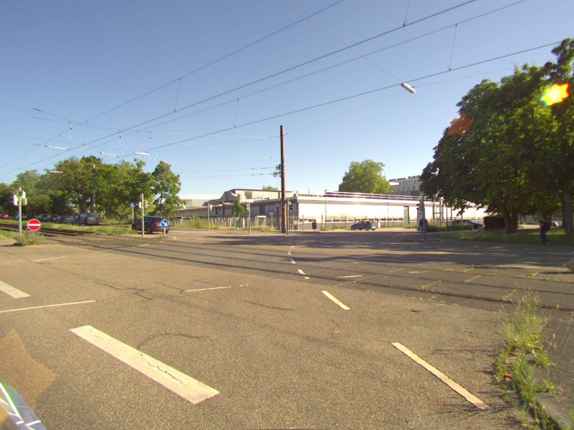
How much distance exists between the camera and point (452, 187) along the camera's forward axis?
31.8 metres

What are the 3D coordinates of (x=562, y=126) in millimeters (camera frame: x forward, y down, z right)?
(22345, -5375, 17256)

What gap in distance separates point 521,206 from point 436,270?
18.9 meters

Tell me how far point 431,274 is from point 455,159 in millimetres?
21136

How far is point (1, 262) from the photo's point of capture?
13357 millimetres

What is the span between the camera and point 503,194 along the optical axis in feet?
95.7

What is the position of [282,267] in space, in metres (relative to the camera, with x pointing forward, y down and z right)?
(11.01, 1.59, -0.13)

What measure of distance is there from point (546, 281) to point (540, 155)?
63.9ft

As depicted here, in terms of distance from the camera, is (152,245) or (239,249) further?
(152,245)

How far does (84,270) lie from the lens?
35.5ft

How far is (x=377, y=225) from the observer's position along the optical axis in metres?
61.8

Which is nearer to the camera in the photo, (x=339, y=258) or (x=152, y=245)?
(x=339, y=258)

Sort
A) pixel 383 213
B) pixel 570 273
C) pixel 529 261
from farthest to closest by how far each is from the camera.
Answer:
pixel 383 213, pixel 529 261, pixel 570 273

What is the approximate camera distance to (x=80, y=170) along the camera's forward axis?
2847 inches

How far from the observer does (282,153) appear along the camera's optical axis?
37.7 m

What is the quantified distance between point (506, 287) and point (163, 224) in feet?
74.5

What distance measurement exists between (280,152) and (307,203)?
86.5 feet

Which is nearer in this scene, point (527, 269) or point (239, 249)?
point (527, 269)

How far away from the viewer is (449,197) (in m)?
30.0

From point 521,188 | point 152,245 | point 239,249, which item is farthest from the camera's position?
point 521,188

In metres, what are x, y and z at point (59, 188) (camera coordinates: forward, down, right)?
(72.17, -5.25, -45.82)

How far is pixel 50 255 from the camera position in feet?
50.8

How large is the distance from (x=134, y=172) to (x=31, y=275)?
51.7m
